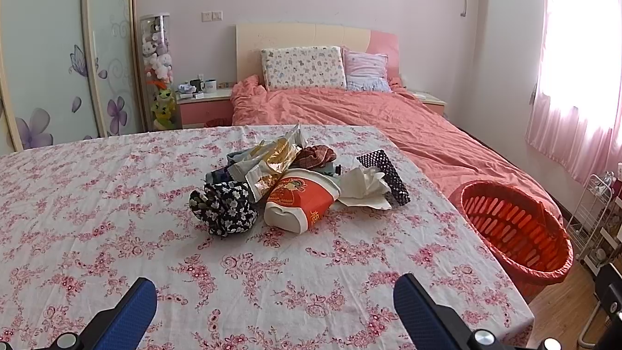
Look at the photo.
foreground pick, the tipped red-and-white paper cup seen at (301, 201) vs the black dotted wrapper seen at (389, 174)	The tipped red-and-white paper cup.
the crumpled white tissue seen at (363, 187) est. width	75 millimetres.
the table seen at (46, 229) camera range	328 millimetres.
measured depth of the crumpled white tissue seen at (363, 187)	378 millimetres.
